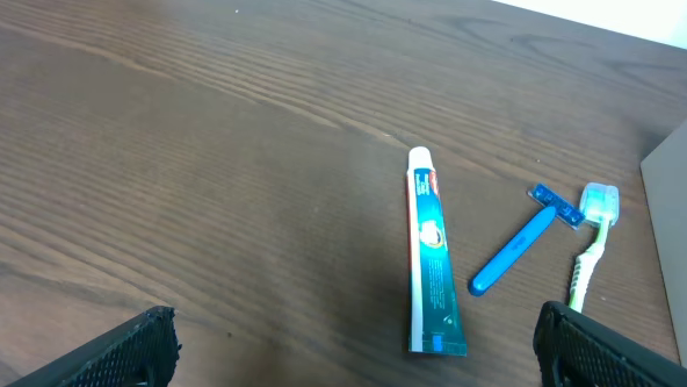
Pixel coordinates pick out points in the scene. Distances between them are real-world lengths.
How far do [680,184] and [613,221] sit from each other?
0.172 feet

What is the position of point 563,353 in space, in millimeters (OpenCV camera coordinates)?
(49, 36, 82)

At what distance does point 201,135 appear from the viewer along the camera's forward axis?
0.297 m

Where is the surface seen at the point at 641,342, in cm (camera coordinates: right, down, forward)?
(18.2, 9.1, 22.6)

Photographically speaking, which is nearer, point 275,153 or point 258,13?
point 275,153

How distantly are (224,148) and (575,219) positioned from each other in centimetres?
26.8

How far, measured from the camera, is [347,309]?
0.221 metres

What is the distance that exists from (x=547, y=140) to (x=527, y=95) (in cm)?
6.6

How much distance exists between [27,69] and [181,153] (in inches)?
6.97

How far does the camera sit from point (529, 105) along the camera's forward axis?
1.217ft

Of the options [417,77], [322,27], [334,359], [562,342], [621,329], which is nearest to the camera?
[562,342]

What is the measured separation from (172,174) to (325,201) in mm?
111

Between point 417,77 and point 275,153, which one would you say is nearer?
point 275,153

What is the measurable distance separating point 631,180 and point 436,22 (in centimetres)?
28.0

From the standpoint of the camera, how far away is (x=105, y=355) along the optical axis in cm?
7.0

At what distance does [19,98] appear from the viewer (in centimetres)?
30.3

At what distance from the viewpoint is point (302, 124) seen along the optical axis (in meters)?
0.317

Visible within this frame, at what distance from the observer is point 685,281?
23.5 cm

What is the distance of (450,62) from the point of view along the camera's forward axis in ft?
1.332

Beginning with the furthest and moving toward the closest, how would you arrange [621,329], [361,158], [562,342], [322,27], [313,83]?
[322,27]
[313,83]
[361,158]
[621,329]
[562,342]

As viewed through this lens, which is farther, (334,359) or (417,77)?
(417,77)

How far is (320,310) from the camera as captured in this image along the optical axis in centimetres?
21.9

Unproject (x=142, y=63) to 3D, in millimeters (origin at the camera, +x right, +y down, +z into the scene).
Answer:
(-187, -121, 349)
